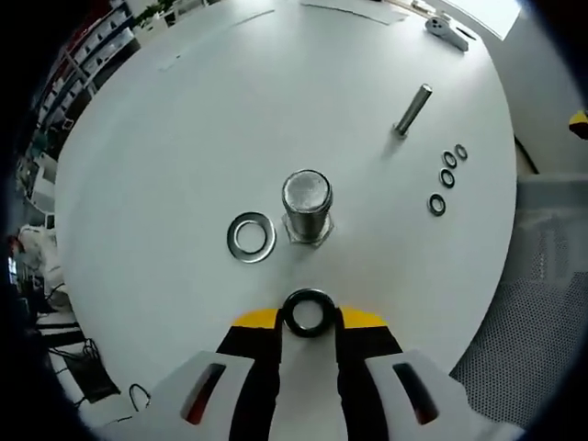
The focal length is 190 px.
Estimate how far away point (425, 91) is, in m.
0.09
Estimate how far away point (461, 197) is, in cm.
13.9
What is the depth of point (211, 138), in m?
0.15
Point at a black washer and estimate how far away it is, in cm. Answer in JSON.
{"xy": [307, 294], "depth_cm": 12.5}
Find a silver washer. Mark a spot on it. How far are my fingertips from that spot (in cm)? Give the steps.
Where the fingertips would meet: pixel (301, 297), depth: about 12.4 cm
Silver washer: pixel (260, 220), depth: about 13.7 cm
Ahead = object depth - fingertip depth = 13.7 - 12.4 = 1.3 cm
Right of the fingertips: about -3.0 cm
Down from the fingertips: about -5.2 cm
Straight-line distance = sqrt(ahead^2 + right^2 + down^2) = sqrt(1.3^2 + (-3.0)^2 + (-5.2)^2) = 6.1 cm
